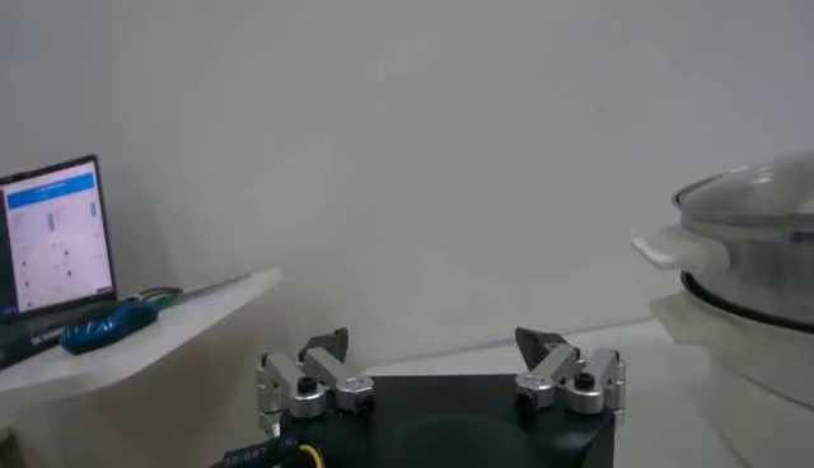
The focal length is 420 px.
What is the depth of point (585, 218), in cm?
63.2
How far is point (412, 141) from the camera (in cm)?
65.8
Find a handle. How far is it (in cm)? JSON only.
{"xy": [674, 249], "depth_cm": 31.1}
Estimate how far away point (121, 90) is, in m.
0.73
